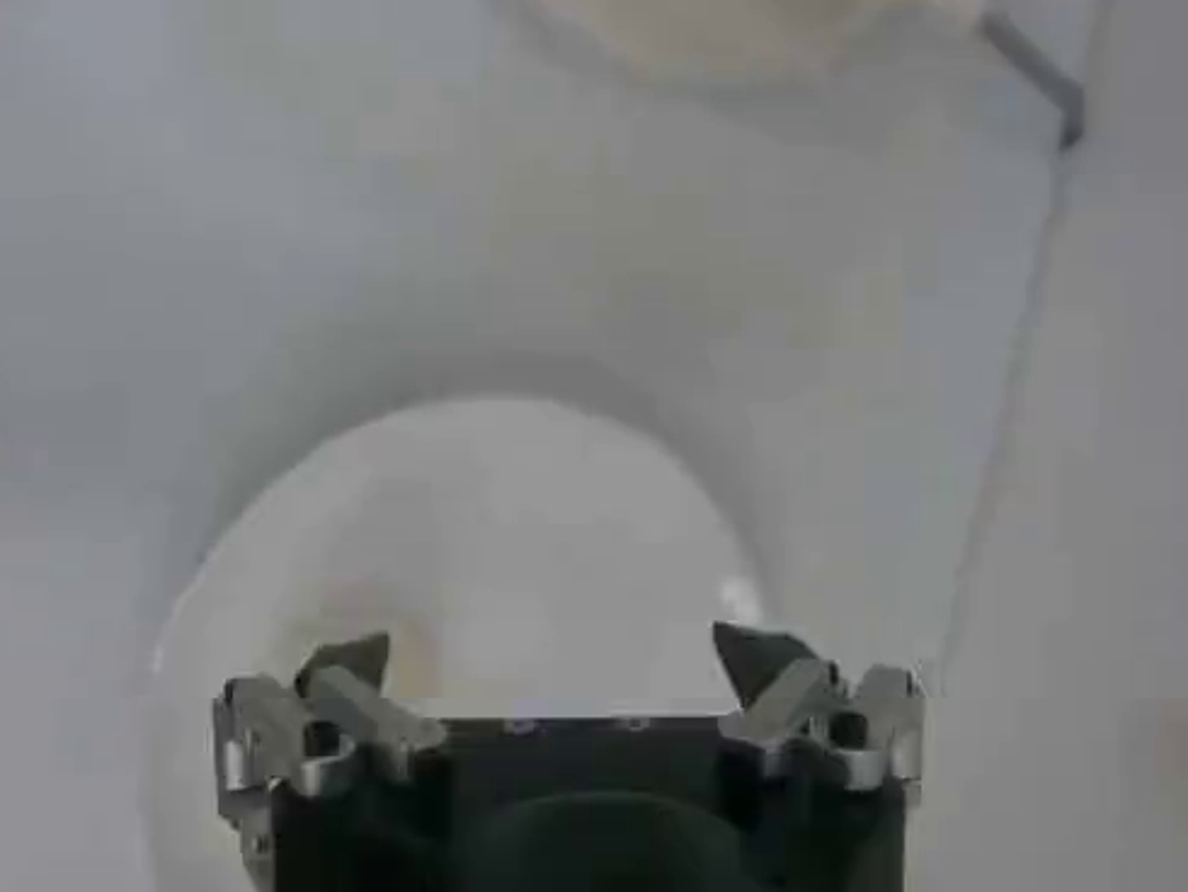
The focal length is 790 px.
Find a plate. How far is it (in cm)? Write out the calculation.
Location: (490, 558)
Edge pixels: (156, 705), (713, 507)
Span in pixels = √((713 - 156)² + (705 - 507)²) = 591 px
Actual span ≈ 27.2 cm
Depth = focal length × actual span / span in pixels = 790 × 27.2 / 591 = 36.4 cm
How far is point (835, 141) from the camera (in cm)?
45.1
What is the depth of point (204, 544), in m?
0.339
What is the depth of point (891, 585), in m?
0.486
